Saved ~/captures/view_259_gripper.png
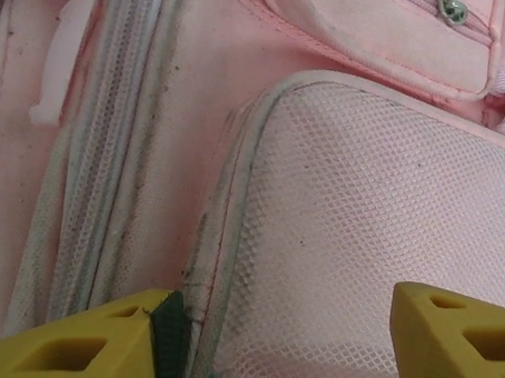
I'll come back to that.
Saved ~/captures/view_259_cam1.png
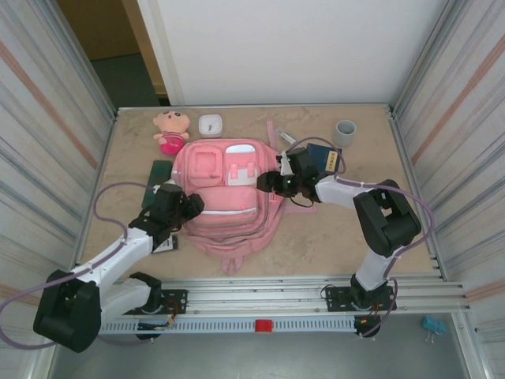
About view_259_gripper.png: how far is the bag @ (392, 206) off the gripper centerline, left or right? 3.3 centimetres to the right to line up with the bag @ (392, 206).
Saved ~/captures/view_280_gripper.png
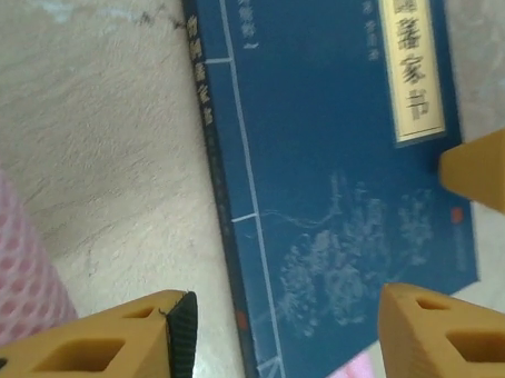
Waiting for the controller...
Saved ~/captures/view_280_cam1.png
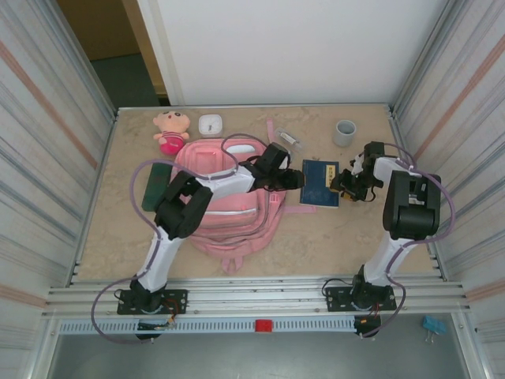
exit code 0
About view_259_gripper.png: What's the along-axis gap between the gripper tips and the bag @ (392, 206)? About 3.8 centimetres along the axis.
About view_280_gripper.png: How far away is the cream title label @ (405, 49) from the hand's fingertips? About 13.1 centimetres from the cream title label @ (405, 49).
